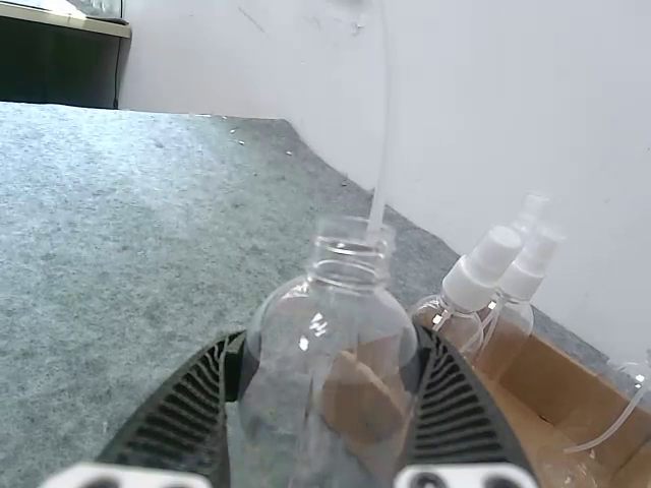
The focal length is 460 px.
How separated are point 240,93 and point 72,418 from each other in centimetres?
68.0

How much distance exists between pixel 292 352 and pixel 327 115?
1.916 feet

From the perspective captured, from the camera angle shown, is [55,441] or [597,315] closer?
[55,441]

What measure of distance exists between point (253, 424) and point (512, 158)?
1.447ft

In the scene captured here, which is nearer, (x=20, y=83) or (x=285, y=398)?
(x=285, y=398)

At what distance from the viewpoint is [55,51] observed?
3.582 ft

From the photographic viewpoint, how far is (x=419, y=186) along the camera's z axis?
0.56 meters

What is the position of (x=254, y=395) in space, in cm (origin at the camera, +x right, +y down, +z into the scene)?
(-1.6, 3.7, 11.0)

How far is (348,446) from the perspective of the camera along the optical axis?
0.11 m

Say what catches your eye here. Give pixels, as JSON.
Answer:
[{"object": "dip tube", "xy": [378, 203]}]

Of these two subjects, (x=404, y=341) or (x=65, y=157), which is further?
(x=65, y=157)

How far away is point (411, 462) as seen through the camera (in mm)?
83

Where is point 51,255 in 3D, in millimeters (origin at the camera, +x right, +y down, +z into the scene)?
(-184, 10, 317)

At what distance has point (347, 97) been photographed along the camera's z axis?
623 millimetres

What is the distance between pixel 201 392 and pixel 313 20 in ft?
2.11

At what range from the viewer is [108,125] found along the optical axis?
1.659 ft

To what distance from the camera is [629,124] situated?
15.59 inches

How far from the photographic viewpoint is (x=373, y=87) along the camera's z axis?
59.0 cm
